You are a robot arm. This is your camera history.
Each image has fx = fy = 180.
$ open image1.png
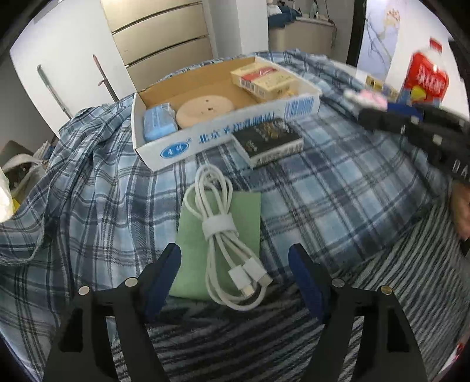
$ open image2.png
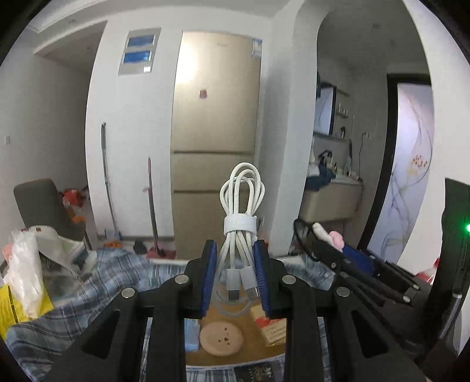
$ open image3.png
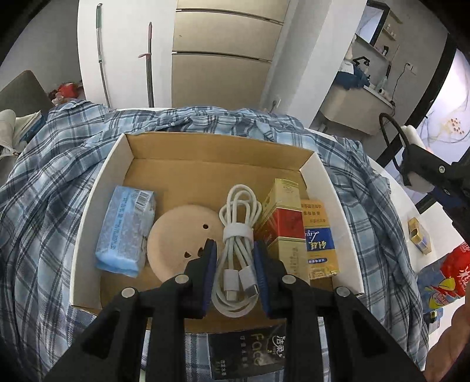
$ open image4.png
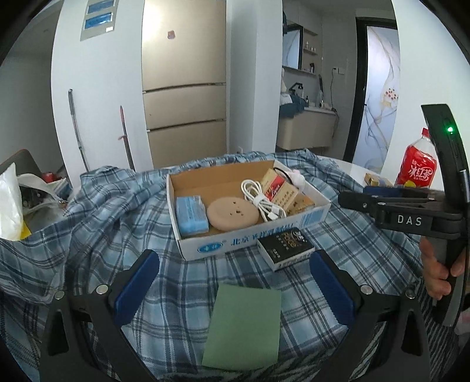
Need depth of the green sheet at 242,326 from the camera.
14.4 centimetres.

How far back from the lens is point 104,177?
34.2 centimetres.

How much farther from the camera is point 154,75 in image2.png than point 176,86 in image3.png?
35.6 centimetres.

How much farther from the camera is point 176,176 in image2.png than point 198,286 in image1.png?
92.9 centimetres.

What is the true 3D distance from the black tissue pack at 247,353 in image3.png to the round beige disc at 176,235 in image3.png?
11.2 centimetres.

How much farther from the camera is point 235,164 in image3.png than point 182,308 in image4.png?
6.0 centimetres.

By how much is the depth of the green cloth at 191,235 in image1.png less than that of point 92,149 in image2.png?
109.1 centimetres.

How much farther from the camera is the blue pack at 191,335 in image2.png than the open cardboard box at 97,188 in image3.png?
12.0 centimetres.

